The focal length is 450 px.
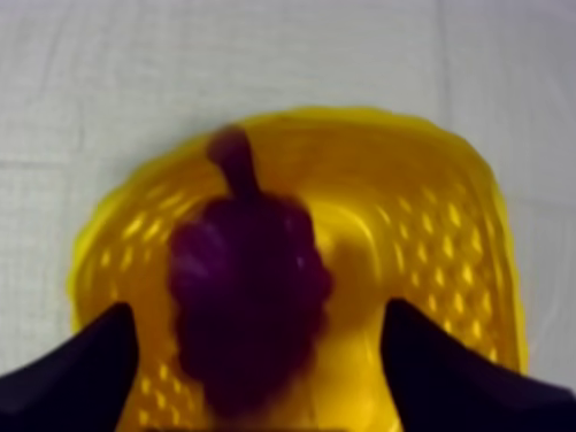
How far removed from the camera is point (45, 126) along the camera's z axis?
0.250m

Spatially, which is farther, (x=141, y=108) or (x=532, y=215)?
(x=532, y=215)

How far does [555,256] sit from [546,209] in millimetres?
35

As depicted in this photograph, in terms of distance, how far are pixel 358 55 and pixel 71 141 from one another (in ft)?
0.623

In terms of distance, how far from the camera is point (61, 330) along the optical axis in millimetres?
240

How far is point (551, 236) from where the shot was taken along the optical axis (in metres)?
0.280

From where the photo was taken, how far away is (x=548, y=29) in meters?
0.297

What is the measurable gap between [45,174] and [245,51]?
14.8cm

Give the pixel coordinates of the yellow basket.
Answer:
(440,207)

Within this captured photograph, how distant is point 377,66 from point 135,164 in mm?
165

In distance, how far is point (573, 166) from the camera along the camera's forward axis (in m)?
0.287

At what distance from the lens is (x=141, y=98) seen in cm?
25.8

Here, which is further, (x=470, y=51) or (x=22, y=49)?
(x=470, y=51)

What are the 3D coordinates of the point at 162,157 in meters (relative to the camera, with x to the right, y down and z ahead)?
(-0.074, -0.034, 0.256)

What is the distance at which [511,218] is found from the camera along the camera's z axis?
0.910 feet

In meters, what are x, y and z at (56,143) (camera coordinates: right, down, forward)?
(-0.144, -0.046, 0.250)

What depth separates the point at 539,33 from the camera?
0.295 metres
